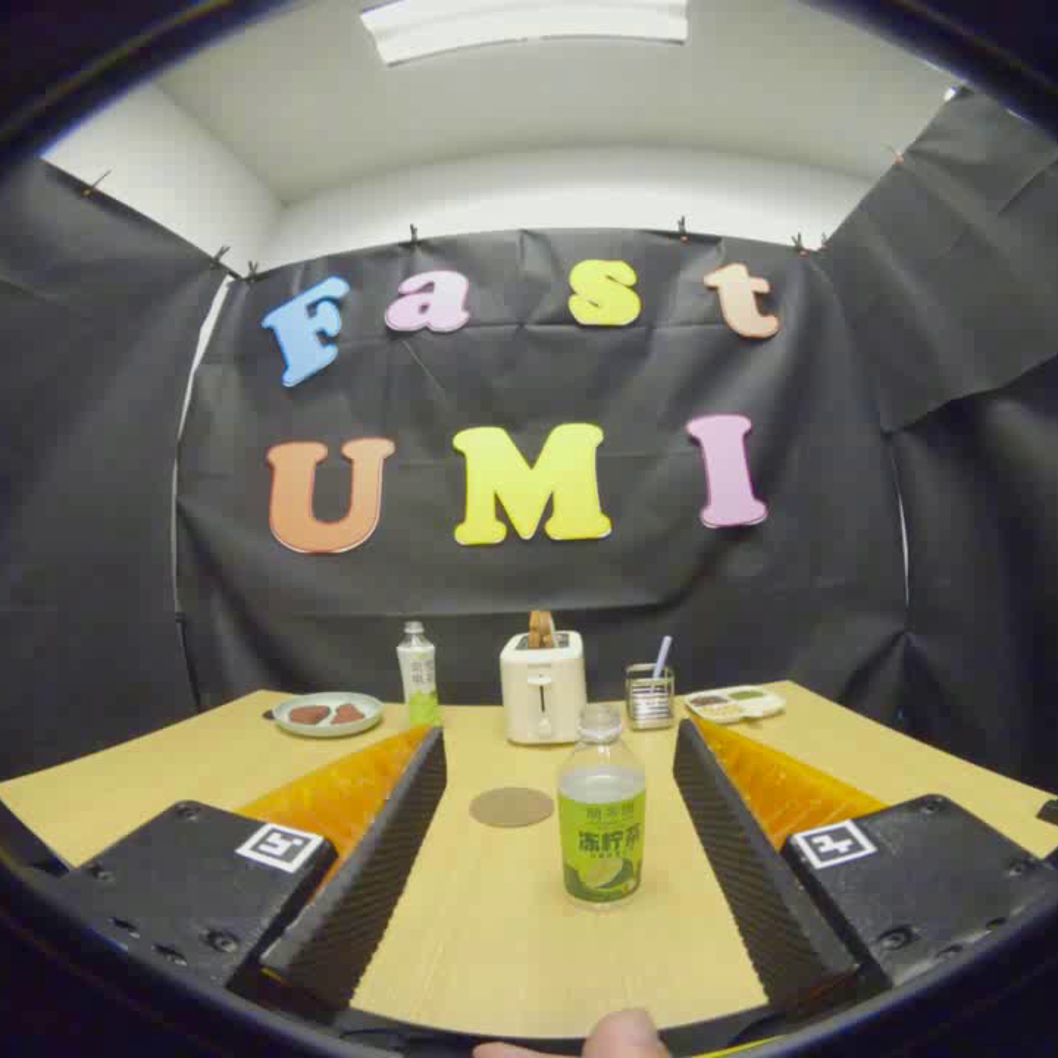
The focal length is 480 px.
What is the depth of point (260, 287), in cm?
105.1
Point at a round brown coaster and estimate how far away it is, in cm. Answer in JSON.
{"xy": [512, 805], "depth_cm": 43.3}
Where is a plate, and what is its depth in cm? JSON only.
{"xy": [326, 714], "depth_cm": 67.2}
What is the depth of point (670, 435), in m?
1.012
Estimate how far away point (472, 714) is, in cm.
78.5
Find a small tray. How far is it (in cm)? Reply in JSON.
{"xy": [735, 703], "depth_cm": 71.1}
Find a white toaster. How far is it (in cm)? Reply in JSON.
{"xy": [542, 686], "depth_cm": 63.5}
